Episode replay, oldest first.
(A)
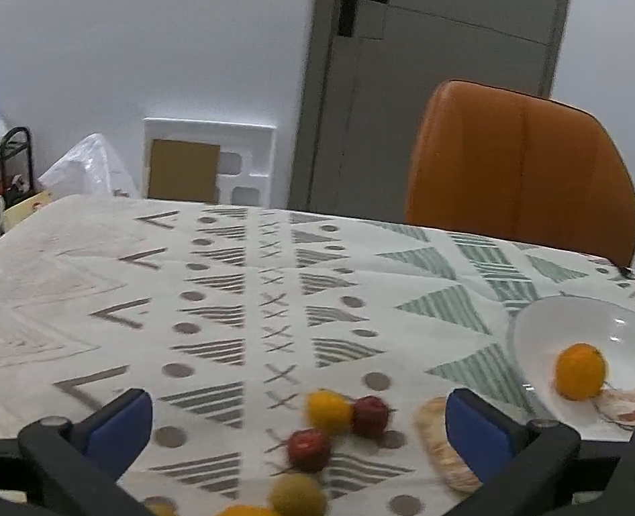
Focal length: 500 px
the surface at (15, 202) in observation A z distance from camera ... 159.9 centimetres
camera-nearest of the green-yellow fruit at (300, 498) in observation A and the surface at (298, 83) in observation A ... the green-yellow fruit at (300, 498) in observation A
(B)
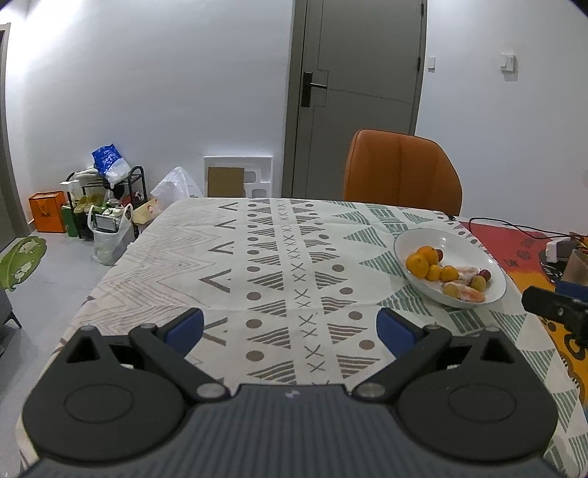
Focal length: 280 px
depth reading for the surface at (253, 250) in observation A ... 46.1 centimetres
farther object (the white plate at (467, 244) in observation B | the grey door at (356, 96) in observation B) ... the grey door
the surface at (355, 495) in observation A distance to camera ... 24.0 centimetres
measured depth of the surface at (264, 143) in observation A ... 170.1 centimetres
